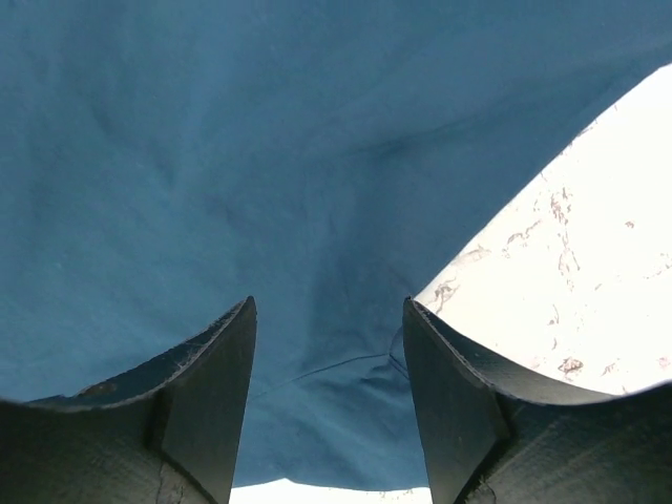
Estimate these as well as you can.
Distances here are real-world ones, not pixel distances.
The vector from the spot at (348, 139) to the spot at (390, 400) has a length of 0.14 m.
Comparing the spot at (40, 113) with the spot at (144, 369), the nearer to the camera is the spot at (144, 369).
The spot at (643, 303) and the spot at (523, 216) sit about 0.08 m from each other.
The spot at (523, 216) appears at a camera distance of 0.22 m.
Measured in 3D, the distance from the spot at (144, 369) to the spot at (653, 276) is 0.25 m.
